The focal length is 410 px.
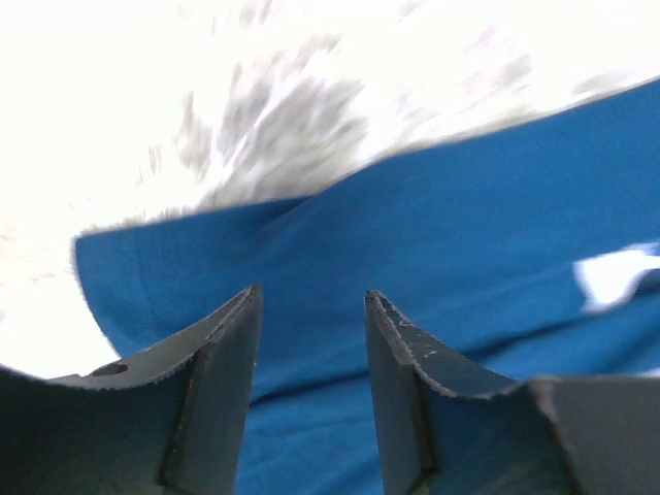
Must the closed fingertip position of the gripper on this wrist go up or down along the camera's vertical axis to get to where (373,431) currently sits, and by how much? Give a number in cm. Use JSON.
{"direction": "down", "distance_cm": 9.4}

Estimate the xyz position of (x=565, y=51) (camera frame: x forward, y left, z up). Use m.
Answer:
(0.230, -0.137, 0.115)

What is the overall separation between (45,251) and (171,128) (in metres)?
0.07

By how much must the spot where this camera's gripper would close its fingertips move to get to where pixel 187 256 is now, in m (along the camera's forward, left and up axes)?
(0.038, 0.060, 0.015)

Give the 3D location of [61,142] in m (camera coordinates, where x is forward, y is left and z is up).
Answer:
(0.161, 0.108, 0.043)

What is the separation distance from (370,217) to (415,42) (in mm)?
89

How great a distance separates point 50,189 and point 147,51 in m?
0.07

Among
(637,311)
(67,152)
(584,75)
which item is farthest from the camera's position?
(637,311)

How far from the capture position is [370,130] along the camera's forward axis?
203 millimetres

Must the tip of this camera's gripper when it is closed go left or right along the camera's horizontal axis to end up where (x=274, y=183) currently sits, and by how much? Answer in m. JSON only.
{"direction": "left", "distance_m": 0.020}

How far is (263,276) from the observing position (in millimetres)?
200

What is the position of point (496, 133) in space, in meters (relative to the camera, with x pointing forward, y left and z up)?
(0.227, -0.095, 0.066)

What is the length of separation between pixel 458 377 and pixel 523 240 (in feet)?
0.65

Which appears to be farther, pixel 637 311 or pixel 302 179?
pixel 637 311

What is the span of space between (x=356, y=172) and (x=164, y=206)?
0.09 m

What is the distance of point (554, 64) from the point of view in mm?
230

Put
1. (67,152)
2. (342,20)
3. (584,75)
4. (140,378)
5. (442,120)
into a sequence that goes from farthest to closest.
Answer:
1. (584,75)
2. (442,120)
3. (342,20)
4. (67,152)
5. (140,378)

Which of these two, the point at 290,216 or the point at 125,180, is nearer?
the point at 125,180

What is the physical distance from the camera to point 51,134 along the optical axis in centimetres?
15.9

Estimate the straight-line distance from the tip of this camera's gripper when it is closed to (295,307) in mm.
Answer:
62

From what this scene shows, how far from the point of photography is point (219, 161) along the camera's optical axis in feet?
0.60

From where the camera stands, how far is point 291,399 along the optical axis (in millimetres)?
222

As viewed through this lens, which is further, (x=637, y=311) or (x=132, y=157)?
(x=637, y=311)

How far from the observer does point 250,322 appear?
13.1cm

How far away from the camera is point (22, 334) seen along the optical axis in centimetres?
17.4

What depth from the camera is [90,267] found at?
0.578 feet

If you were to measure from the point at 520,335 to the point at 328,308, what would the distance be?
137 millimetres
